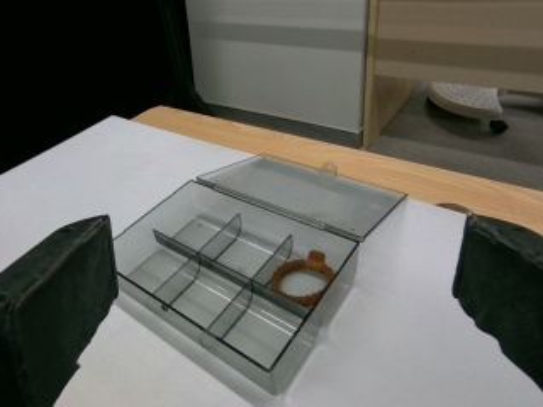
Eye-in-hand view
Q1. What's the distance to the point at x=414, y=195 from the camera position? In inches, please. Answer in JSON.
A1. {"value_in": 16.7}

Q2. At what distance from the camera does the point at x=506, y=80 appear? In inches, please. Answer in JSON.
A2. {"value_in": 49.8}

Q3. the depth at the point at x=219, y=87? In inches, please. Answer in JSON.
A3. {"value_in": 72.8}

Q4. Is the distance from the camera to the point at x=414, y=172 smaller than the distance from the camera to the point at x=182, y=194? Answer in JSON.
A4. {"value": false}

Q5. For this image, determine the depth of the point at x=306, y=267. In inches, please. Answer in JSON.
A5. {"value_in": 12.5}

